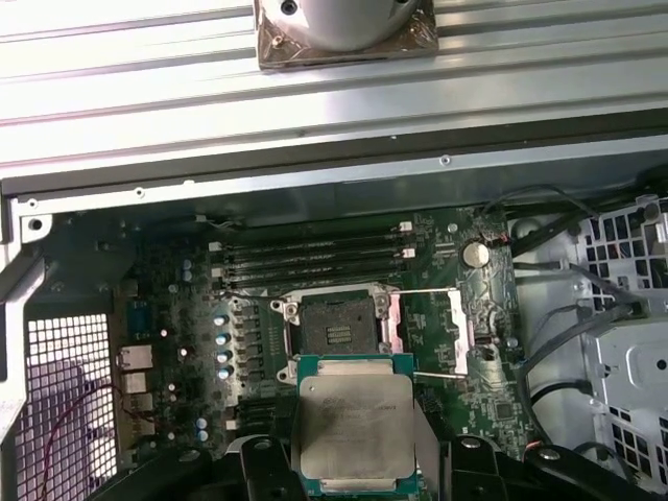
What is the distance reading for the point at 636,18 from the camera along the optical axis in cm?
36.4

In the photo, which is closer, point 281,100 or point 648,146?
point 648,146

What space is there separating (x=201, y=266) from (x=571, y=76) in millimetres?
356

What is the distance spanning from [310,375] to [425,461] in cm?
5.1

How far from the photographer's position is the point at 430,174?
188 millimetres

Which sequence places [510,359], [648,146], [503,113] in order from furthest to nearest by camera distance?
[503,113] > [510,359] > [648,146]

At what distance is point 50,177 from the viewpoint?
0.187 metres

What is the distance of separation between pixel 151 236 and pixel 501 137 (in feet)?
0.823

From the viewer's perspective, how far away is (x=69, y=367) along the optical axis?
0.817ft

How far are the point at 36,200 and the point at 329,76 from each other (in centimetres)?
26.1

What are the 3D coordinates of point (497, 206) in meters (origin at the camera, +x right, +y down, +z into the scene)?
(0.132, -0.039, 0.329)

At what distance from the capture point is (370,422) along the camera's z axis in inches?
6.17

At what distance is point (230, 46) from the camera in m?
0.376

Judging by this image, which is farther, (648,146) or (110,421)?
(110,421)

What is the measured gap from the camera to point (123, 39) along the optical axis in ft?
1.228

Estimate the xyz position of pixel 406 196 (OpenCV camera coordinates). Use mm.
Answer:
(51, -39, 279)

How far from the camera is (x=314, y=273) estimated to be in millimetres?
329

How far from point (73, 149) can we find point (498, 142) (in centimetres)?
35.4

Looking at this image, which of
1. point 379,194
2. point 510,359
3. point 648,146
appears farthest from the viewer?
point 510,359

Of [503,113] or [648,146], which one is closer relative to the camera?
[648,146]

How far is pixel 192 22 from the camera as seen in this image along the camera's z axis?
37.8 cm

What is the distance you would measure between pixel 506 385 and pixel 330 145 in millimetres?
244

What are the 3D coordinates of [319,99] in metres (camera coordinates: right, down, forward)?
(-0.010, -0.138, 0.368)
